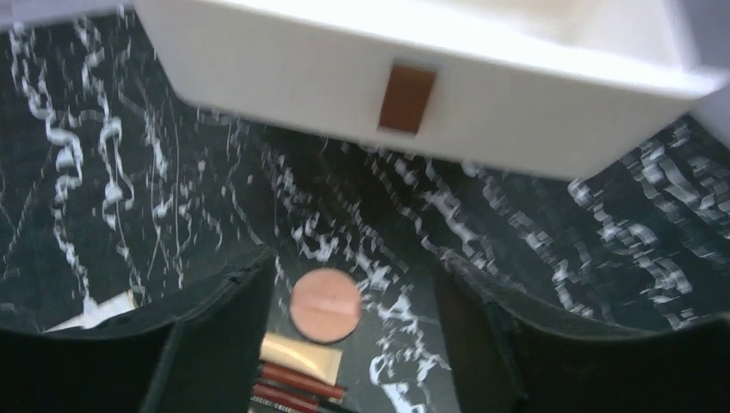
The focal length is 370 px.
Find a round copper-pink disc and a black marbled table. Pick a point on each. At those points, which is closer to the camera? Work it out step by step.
Round copper-pink disc: pixel (324, 305), depth ~ 30.8 cm
Black marbled table: pixel (129, 172), depth ~ 34.7 cm
Comparison: 30.8 < 34.7
Closer: round copper-pink disc
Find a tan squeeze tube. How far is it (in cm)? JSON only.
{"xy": [301, 358], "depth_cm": 28.5}
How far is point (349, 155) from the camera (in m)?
0.387
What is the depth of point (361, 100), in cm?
17.7
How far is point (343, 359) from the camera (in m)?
0.297
